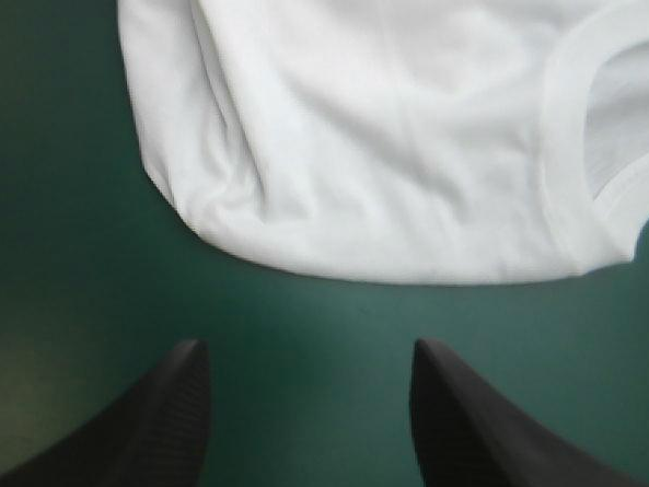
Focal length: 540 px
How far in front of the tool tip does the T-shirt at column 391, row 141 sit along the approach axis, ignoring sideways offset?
around 14.8 cm
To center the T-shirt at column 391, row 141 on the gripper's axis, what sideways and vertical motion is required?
right by 3.7 cm, then up by 2.4 cm
